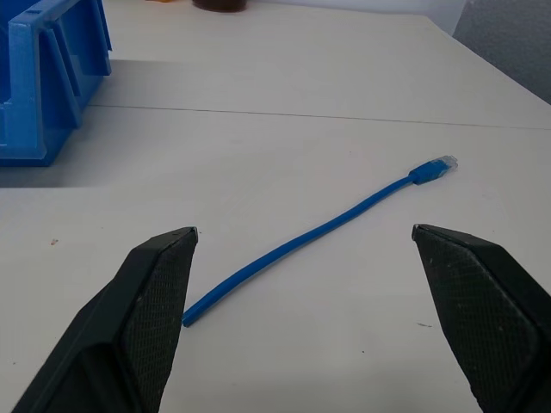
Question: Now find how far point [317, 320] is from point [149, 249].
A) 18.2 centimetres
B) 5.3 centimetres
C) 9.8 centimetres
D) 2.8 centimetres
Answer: C)

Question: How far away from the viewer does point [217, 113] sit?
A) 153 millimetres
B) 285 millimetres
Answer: B)

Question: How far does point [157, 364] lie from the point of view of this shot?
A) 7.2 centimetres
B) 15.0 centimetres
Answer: A)

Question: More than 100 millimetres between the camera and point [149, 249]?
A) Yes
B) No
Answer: B)

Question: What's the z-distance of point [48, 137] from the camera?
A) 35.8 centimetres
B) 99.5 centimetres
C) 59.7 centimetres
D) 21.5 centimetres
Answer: D)

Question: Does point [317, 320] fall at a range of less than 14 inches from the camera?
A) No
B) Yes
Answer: B)

